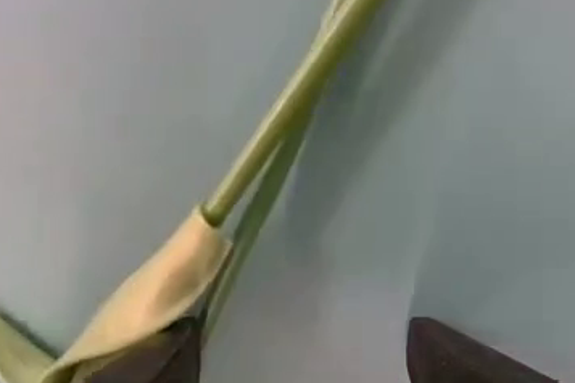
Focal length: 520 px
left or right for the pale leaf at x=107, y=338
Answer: left
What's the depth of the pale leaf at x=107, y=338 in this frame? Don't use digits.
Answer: four inches
